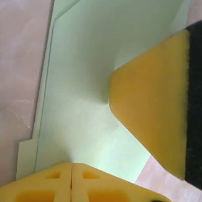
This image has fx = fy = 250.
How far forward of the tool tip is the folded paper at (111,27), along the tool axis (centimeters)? ~2.9 centimeters
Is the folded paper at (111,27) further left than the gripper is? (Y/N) N
